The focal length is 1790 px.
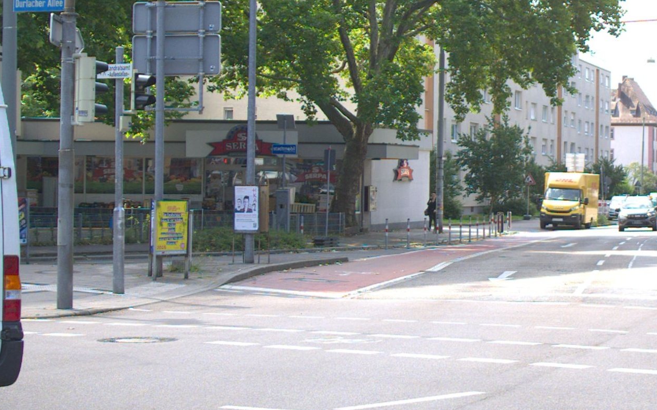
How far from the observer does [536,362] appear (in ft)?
50.7

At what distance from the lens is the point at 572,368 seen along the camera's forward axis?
1488 cm

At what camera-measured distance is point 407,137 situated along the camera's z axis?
69823mm

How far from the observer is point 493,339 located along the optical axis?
17889 millimetres

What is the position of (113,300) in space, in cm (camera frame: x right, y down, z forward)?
(-286, 127, 2399)

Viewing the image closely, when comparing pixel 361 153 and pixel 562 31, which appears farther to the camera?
pixel 361 153

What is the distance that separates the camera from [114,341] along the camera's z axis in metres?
17.3

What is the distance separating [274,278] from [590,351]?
13.8 metres

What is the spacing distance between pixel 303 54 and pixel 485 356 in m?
45.4

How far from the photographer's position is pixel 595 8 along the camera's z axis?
59665mm

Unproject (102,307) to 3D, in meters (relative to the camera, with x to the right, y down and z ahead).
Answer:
(-2.81, 1.27, 22.45)

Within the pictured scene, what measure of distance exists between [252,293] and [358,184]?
40.3 meters

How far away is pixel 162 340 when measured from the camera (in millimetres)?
17522

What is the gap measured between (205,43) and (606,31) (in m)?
34.6

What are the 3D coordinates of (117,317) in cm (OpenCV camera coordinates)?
(-249, 133, 2137)

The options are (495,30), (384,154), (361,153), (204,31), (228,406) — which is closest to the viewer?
(228,406)

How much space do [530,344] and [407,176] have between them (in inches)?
2329

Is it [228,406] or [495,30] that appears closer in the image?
[228,406]

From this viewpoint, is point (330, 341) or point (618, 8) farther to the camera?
point (618, 8)

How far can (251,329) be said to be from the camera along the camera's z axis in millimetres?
19158

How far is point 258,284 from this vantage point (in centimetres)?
2807

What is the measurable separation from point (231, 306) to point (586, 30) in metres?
37.1

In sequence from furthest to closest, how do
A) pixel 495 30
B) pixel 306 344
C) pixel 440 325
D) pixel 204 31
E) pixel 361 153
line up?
pixel 361 153
pixel 495 30
pixel 204 31
pixel 440 325
pixel 306 344
